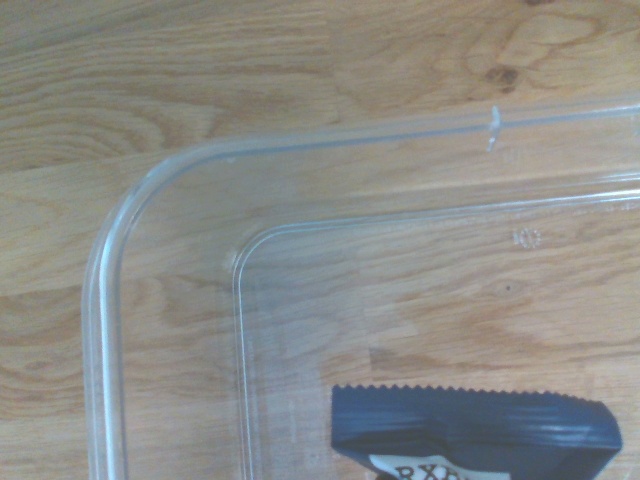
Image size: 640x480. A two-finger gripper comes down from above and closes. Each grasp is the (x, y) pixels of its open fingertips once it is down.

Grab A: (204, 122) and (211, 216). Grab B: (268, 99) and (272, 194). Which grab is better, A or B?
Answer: B

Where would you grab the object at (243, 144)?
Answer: [[242, 84], [255, 215]]

